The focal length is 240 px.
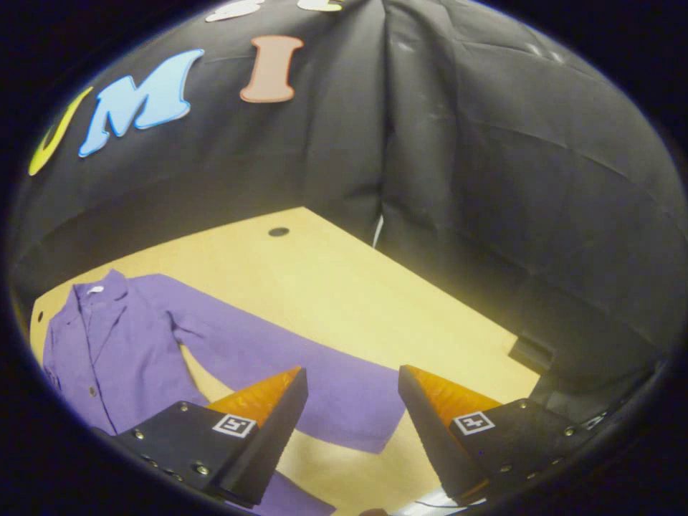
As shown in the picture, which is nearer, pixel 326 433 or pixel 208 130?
pixel 326 433

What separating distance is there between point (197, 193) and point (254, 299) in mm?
411

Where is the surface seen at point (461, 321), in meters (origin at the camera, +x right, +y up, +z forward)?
(0.181, -0.111, 0.311)

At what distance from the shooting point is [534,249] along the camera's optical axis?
0.42 metres

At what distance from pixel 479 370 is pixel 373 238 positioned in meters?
0.64

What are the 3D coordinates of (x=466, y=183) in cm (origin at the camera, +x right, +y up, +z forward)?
(31.5, 22.5, 51.0)

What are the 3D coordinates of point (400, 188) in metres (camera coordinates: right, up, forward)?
(0.168, 0.241, 0.653)

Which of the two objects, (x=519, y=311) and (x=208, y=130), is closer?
(x=208, y=130)

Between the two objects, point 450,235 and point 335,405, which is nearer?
point 335,405

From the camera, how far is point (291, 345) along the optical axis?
27.1 cm

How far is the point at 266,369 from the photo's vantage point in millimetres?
234

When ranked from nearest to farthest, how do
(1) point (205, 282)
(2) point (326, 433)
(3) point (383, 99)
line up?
(2) point (326, 433) → (1) point (205, 282) → (3) point (383, 99)

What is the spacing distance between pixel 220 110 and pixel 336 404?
0.72 m

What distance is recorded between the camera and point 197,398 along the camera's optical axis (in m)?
0.17

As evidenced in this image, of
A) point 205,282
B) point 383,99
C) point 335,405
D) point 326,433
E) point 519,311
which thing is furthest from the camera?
point 383,99

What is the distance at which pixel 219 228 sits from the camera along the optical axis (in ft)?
1.90

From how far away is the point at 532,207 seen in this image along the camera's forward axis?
1.282ft

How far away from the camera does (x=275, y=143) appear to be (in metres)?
0.57

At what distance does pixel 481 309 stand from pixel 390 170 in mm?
557

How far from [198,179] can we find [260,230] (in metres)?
0.24

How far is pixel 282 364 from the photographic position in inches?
9.59

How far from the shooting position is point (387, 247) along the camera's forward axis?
0.78 meters

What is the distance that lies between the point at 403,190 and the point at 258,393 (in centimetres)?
67.3
